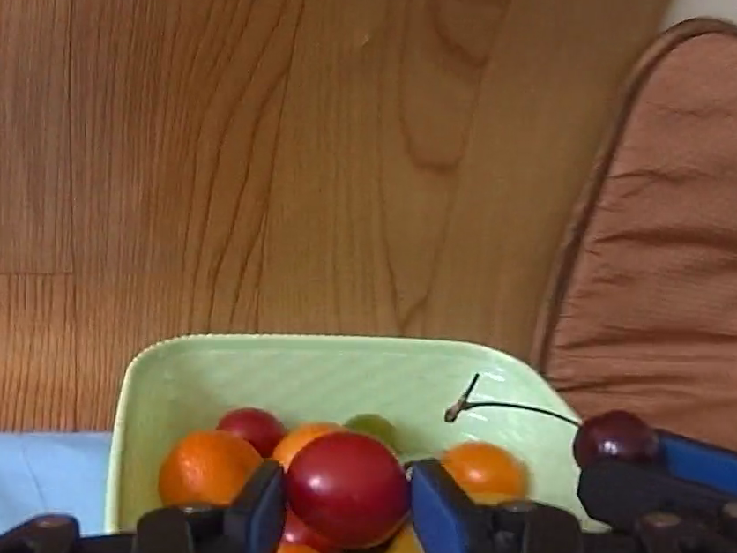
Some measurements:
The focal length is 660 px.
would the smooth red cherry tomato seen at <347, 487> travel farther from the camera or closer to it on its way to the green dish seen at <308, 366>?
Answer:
farther
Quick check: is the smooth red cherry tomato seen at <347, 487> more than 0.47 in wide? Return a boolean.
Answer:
True
